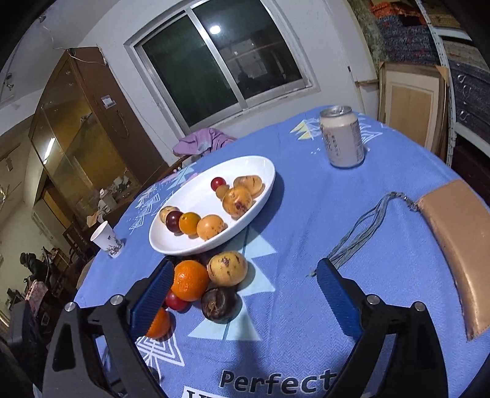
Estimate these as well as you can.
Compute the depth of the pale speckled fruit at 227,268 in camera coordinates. approximately 0.179 m
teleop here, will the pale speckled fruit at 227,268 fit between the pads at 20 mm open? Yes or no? no
